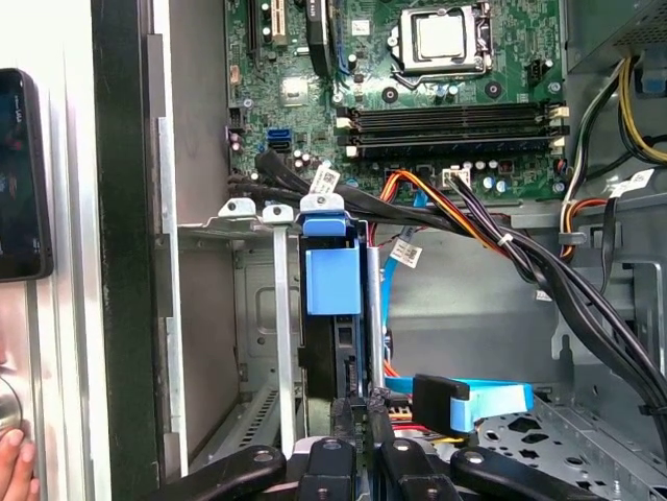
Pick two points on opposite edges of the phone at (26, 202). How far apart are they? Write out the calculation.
Physical span ≈ 16.2 cm
Opposite edges: (26, 74), (26, 279)
Span in the image = 279 − 74 = 205 px
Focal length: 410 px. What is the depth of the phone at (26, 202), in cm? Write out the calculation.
Depth = focal length × physical span ÷ span in the image = 410 × 16.2 ÷ 205 = 32.4 cm
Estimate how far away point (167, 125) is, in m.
0.16
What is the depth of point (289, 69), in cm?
30.5
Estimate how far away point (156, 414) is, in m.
0.15
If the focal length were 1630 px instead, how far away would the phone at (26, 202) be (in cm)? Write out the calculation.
Depth = focal length × physical span ÷ span in the image = 1630 × 16.2 ÷ 205 = 128.8 cm
